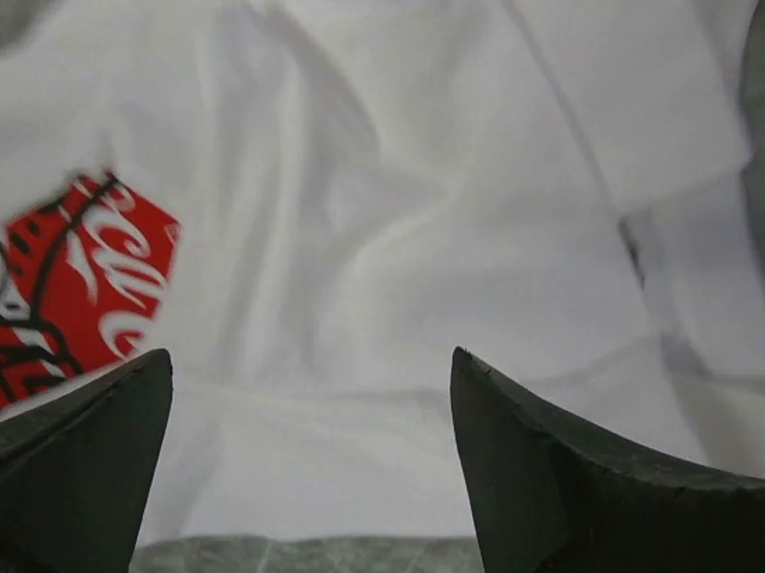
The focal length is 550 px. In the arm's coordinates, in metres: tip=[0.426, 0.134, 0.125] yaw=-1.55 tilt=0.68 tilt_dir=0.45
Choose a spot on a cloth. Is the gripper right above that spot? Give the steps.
Cloth: pixel (342, 180)
Spot straight below the gripper: (395, 277)
Gap right in the image ≈ -0.024 m
Gap up in the image ≈ 0.043 m
Image right, in the arm's axes = (cos(yaw), sin(yaw)) = (cos(-1.55), sin(-1.55)) = (0.021, -1.000)
Image up, in the arm's axes = (-sin(yaw), cos(yaw)) = (1.000, 0.021)
Move = gap right × image right + gap up × image up = -0.024 × (0.021, -1.000) + 0.043 × (1.000, 0.021) = (0.042, 0.025) m
New position = tip + move = (0.426, 0.134) + (0.042, 0.025) = (0.468, 0.159) m
Distance to move = √(0.042² + 0.025²) = 0.049 m
Lined up (within 0.02 m)? 0.049 ≥ 0.02, so no
